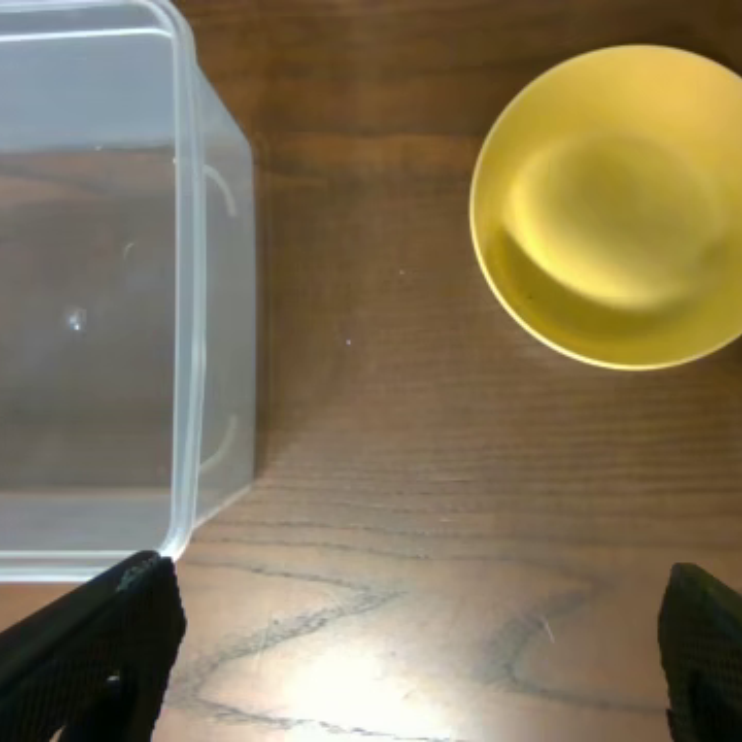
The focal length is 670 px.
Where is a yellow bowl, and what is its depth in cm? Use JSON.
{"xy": [637, 184], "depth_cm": 28.4}
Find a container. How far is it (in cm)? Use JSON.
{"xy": [7, 233], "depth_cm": 31.1}
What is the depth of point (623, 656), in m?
0.278
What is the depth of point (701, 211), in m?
0.280
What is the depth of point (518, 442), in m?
0.286
